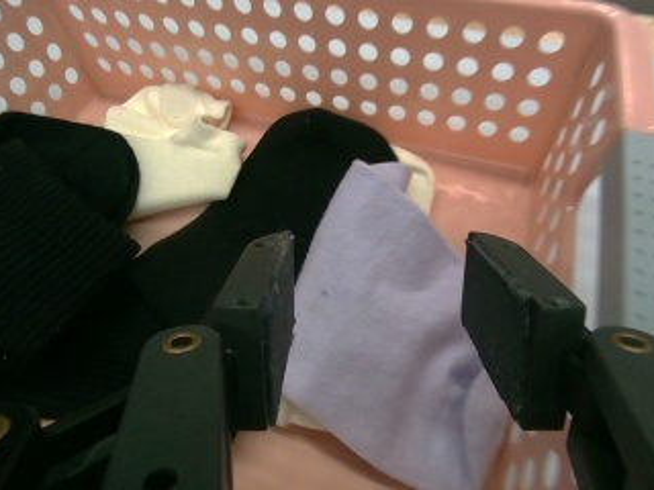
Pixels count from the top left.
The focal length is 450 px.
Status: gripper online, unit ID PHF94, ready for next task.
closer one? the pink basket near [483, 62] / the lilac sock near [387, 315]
the lilac sock
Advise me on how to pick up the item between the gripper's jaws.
Close the jaws gently on a fold of the soft fabric and lift slowly so that nothing else gets dragged along.
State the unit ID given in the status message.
The unit ID is PHF94.
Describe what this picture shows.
A dark gripper reaches into a pink perforated basket holding black, cream and lilac socks, with its two jaws on either side of the lilac one.
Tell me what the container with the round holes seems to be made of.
Plastic
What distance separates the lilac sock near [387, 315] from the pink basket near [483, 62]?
0.117 m
